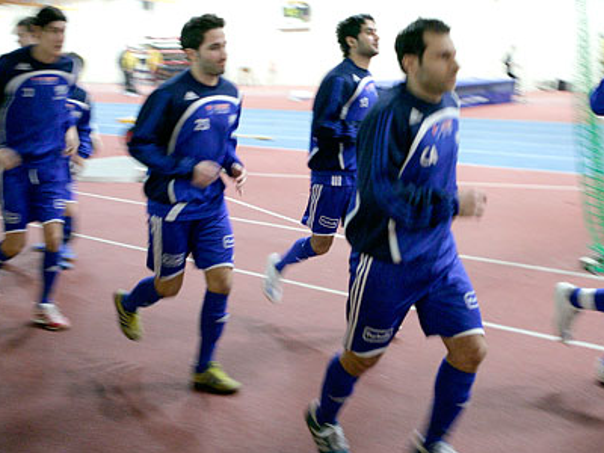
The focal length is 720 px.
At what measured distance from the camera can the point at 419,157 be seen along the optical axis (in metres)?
2.80

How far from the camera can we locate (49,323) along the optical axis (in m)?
5.48

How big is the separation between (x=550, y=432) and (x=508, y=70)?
2616 centimetres

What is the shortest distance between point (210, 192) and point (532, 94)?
26.2 meters

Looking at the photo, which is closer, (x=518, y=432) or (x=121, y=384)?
(x=518, y=432)

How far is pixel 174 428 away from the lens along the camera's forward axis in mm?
3921

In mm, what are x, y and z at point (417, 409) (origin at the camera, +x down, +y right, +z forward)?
(1012, 641, 3968)

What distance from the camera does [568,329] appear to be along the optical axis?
4.35 m

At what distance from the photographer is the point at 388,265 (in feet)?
9.50

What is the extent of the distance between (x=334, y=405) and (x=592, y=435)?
1.37 m

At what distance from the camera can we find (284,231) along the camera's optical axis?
8.32 meters

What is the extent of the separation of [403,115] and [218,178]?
5.40ft

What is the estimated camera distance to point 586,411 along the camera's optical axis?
3813 millimetres

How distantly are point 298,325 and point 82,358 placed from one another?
1473mm

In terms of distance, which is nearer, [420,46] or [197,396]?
[420,46]

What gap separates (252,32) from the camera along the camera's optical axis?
39.1 m

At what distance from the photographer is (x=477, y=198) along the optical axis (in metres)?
2.76

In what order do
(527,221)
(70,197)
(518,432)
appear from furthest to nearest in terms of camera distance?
1. (527,221)
2. (70,197)
3. (518,432)

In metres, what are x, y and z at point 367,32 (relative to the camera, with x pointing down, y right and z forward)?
(-1.30, 0.44, 4.76)

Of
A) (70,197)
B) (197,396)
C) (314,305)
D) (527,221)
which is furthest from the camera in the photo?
(527,221)

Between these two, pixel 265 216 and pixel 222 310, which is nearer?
pixel 222 310

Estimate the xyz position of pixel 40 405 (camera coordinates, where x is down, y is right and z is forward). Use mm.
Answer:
(998, -1451, 4294)

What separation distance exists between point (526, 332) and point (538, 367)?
59 cm
